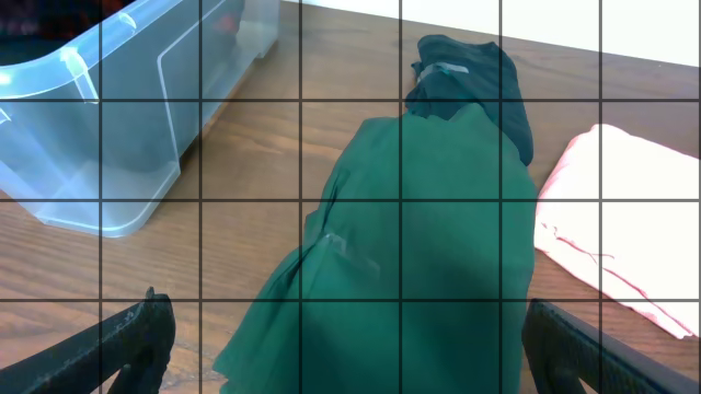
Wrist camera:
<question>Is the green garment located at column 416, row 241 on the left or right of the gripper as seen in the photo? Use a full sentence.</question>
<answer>To center on the green garment located at column 416, row 241, the arm must translate right.</answer>
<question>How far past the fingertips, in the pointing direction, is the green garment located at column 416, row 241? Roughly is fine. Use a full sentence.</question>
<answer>Along where the gripper points, the separation between its tips and the green garment located at column 416, row 241 is 12 centimetres.</answer>
